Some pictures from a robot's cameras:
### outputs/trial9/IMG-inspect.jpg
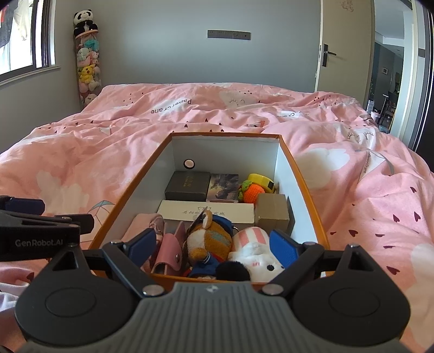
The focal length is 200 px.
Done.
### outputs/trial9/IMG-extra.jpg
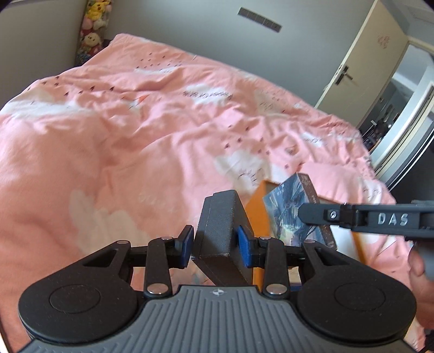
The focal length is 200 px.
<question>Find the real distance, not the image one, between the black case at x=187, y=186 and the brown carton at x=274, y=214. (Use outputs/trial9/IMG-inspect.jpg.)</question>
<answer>183 millimetres</answer>
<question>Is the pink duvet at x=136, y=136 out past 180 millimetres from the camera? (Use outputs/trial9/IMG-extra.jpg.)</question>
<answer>Yep.</answer>
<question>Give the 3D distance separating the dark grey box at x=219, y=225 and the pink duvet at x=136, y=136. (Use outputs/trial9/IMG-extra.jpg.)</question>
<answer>318 millimetres or so.</answer>
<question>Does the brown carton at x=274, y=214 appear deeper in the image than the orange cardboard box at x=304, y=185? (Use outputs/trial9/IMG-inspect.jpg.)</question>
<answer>Yep.</answer>
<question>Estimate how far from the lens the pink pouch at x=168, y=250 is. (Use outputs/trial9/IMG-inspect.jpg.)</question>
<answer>Somewhere near 202 millimetres.</answer>
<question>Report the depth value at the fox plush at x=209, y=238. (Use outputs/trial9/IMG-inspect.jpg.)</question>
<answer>The depth is 225 millimetres.</answer>
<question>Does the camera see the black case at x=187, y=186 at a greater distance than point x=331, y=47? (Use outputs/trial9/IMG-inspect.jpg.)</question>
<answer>Nope.</answer>
